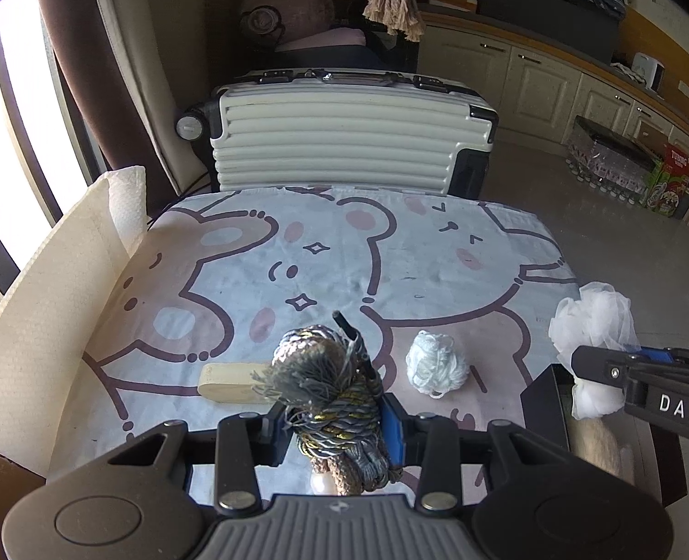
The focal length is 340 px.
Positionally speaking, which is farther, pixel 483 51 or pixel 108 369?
pixel 483 51

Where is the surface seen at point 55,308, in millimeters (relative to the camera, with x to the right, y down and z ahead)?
(-349, 22, 302)

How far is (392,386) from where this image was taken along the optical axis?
335 millimetres

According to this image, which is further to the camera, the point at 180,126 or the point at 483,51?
the point at 483,51

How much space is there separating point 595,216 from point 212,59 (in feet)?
4.174

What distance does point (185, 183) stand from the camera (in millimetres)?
588

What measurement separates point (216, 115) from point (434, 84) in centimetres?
37.7

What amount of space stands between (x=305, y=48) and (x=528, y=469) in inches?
30.31

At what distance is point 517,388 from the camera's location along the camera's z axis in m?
0.334

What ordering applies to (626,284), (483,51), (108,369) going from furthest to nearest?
(483,51)
(626,284)
(108,369)

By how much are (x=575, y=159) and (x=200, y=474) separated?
162.1 centimetres

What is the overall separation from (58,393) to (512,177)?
1317 millimetres

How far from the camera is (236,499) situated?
0.056 metres

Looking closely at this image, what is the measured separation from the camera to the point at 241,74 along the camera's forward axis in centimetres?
66.0

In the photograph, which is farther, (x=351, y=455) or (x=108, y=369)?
(x=108, y=369)

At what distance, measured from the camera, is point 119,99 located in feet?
1.271

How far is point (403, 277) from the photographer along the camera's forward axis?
1.462 ft

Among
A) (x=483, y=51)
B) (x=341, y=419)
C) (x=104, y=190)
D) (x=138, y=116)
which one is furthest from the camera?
(x=483, y=51)

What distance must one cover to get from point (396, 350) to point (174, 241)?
15.00 inches

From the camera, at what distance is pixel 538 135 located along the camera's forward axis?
48.78 inches

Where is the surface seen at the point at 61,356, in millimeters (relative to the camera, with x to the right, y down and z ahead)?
(-356, 82, 310)

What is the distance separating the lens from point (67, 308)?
32.5 cm

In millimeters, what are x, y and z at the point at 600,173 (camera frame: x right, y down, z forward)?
(1054, -479, 1069)
